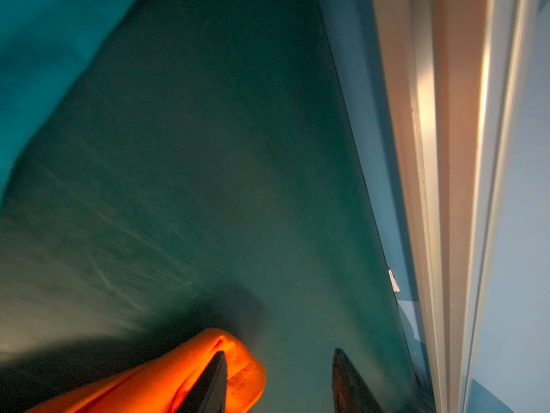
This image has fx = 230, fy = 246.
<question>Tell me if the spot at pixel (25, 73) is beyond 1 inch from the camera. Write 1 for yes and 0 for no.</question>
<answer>1</answer>
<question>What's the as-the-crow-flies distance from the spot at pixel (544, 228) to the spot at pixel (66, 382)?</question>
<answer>11.2 inches</answer>
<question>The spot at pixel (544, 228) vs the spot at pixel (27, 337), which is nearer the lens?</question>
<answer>The spot at pixel (27, 337)</answer>
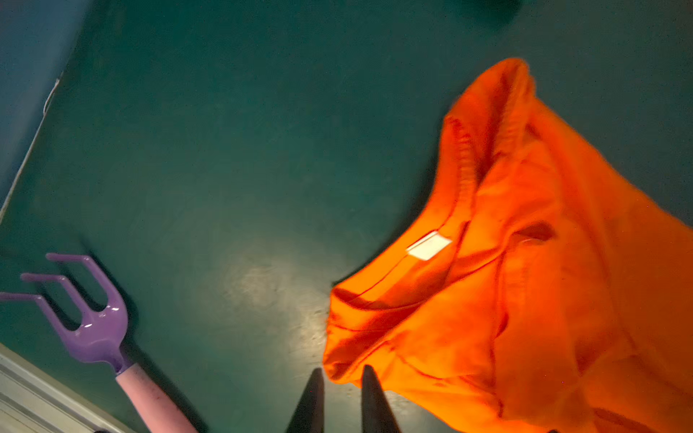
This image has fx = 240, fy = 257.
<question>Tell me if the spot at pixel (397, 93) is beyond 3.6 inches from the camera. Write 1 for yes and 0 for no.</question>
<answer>1</answer>
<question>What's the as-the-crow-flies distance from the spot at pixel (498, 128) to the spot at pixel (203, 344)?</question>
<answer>12.1 inches</answer>
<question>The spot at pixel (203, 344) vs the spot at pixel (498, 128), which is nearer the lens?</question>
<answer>The spot at pixel (498, 128)</answer>
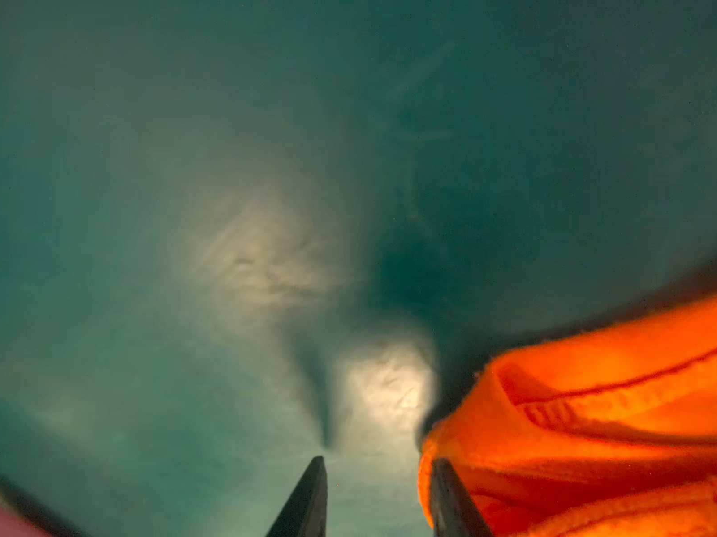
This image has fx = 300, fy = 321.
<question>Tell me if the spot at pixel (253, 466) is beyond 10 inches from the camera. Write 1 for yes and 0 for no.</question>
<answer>0</answer>
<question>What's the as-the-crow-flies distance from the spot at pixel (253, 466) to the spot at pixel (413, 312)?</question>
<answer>3.5 inches</answer>
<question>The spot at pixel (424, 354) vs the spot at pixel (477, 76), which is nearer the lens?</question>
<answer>The spot at pixel (477, 76)</answer>
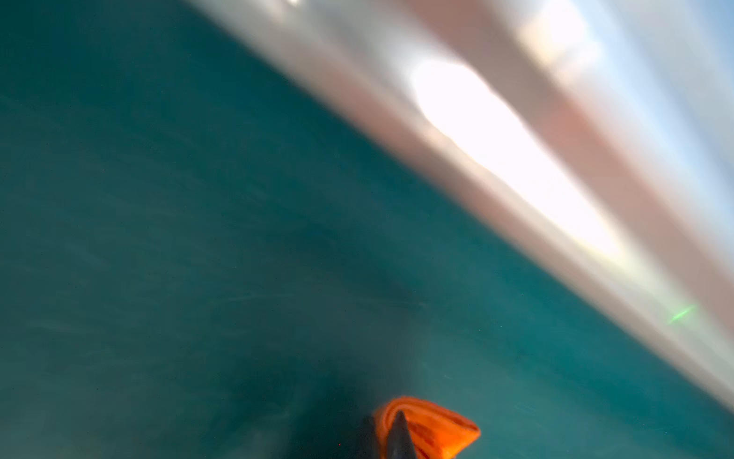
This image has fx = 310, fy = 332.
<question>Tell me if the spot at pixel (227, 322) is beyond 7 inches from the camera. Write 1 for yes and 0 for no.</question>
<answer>0</answer>
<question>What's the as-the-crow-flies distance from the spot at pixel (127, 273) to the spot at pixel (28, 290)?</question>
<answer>0.8 inches</answer>
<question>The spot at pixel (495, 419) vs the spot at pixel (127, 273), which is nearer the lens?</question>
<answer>The spot at pixel (127, 273)</answer>
